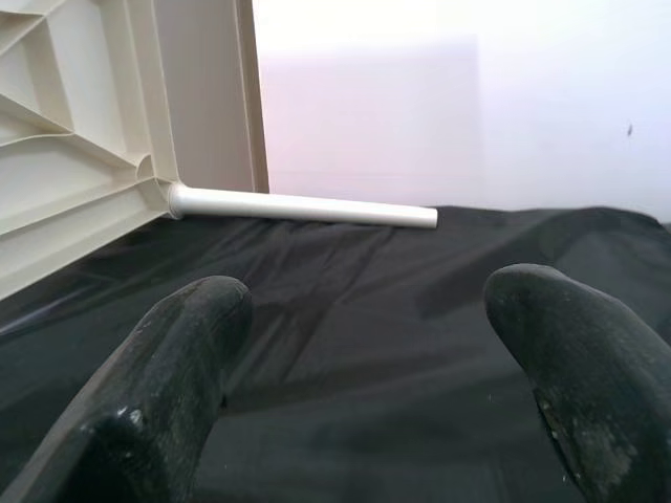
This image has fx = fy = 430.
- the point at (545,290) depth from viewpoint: 81 mm
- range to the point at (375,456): 227 mm
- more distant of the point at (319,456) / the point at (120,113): the point at (120,113)
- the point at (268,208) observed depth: 597 mm
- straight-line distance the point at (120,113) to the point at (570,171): 585 mm
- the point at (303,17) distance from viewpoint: 641 mm
